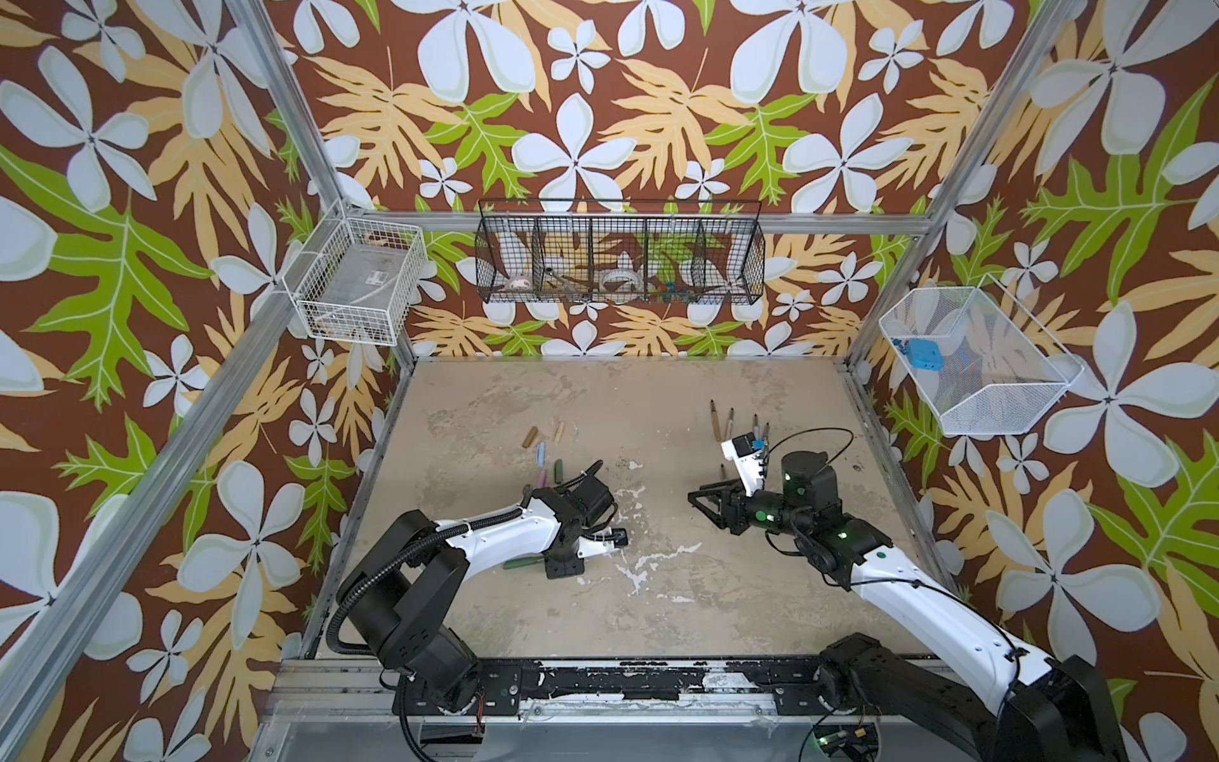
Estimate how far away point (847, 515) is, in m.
0.637
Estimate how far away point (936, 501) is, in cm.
95.5
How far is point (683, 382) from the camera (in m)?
1.191
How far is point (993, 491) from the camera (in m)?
0.804
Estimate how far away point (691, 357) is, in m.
1.267
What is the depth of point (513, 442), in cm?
106.8
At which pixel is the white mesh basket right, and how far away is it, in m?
(974, 357), 0.848 m
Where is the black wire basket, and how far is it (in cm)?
(620, 252), 100.8 cm
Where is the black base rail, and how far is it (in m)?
(540, 686), 0.763 m
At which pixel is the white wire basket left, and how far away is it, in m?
(360, 279), 0.873 m
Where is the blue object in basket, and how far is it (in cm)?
(922, 354), 87.1 cm
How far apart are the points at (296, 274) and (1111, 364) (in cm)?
121.4
